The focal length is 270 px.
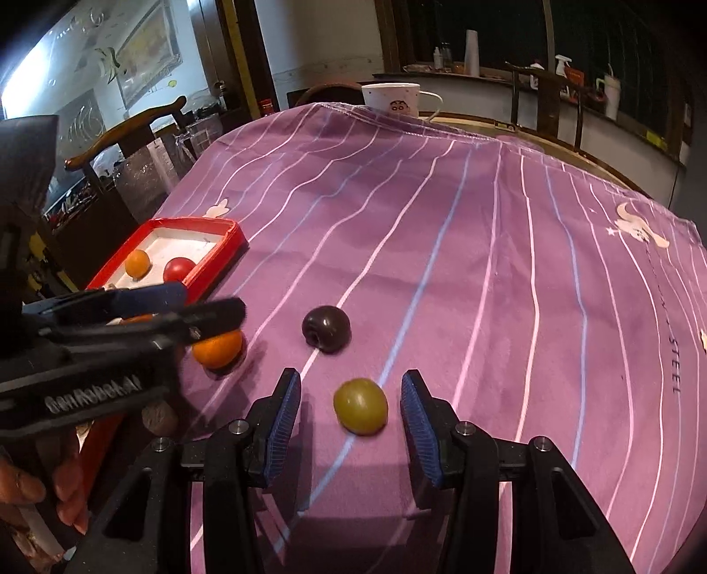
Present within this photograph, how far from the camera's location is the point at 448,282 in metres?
0.18

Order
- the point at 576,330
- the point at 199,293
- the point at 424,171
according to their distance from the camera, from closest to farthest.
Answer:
1. the point at 576,330
2. the point at 199,293
3. the point at 424,171

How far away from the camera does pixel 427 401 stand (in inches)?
3.67

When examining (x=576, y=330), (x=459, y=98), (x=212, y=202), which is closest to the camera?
(x=576, y=330)

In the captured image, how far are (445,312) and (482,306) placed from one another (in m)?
0.03

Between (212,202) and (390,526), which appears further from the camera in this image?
(212,202)

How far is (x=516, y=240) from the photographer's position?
197mm

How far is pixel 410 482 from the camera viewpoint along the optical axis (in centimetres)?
10.7

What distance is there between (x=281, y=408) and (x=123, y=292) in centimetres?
12.9

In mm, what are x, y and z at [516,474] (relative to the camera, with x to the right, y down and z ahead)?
(52, 53, 60)

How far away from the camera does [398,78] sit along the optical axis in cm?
111.6

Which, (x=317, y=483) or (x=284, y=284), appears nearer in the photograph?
(x=317, y=483)

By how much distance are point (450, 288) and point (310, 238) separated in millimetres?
126

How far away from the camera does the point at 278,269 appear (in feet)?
0.70

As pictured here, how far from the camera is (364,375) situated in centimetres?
14.8

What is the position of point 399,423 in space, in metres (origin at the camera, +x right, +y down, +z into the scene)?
(0.026, 0.061, 0.128)

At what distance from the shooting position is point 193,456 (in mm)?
65

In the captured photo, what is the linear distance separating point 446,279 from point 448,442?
0.431ft

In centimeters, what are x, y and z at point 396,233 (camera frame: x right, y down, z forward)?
(4.0, -6.0, 22.2)

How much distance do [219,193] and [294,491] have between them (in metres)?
0.38

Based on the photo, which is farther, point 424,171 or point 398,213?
point 424,171

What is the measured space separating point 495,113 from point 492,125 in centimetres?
78.8

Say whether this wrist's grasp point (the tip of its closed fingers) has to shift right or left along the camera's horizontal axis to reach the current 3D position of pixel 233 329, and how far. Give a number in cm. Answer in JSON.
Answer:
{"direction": "left", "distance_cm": 6.0}

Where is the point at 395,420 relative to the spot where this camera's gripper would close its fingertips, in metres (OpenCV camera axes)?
(0.022, 0.023, 0.000)

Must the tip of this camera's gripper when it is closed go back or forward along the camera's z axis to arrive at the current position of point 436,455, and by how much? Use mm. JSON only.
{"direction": "back", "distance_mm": 61}

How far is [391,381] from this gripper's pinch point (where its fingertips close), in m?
0.03

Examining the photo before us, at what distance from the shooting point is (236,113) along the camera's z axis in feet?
3.77
